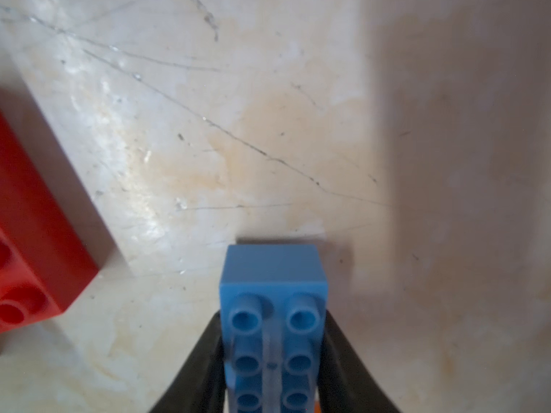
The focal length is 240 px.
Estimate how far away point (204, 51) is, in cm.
7.1
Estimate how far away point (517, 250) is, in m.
0.102
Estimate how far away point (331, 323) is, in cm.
8.4
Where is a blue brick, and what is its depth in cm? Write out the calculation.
Position in the image: (272, 280)
Endpoints: (222, 328), (323, 328)
Apparent size = 323 - 222 = 101 px
Actual size ≈ 3.2 cm
Distance from the camera = focal length · actual size / apparent size = 240 · 3.2 / 101 = 7.6 cm
